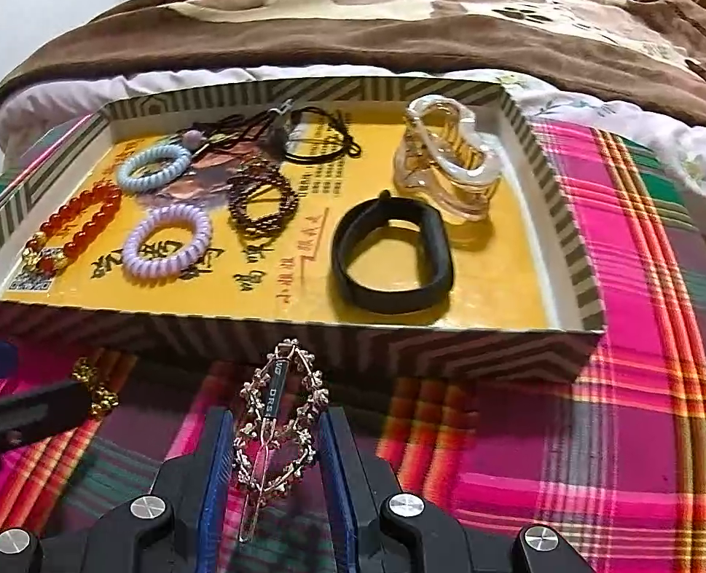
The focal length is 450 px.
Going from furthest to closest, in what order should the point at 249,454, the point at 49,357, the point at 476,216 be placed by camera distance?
1. the point at 476,216
2. the point at 49,357
3. the point at 249,454

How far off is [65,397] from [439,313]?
15.5 centimetres

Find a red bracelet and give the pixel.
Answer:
(71, 232)

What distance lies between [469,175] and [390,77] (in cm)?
14.0

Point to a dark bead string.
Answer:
(264, 207)

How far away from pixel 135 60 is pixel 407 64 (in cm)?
41.6

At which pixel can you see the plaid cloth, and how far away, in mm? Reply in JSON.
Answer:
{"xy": [603, 440], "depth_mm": 152}

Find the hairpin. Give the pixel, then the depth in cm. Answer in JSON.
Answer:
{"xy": [283, 425], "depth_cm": 12.4}

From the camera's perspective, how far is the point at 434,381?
173 mm

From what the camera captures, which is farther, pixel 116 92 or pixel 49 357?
pixel 116 92

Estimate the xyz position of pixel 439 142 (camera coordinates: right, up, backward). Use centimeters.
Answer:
(4.7, 7.5, -22.6)

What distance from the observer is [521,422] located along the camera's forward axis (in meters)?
0.16

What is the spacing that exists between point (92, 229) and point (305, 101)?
0.602ft

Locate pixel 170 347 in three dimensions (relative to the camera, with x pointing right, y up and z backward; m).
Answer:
(-0.075, -0.025, -0.174)

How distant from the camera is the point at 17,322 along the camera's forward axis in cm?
17.8

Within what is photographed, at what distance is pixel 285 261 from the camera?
0.714ft

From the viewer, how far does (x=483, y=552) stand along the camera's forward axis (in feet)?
0.23

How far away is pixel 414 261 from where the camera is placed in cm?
21.7

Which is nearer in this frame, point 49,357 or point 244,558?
point 244,558

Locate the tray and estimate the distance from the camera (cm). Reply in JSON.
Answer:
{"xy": [578, 287], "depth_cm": 17.5}

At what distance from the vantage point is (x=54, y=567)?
0.176 ft

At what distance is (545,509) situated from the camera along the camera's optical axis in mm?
136

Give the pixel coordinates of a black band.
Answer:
(392, 258)
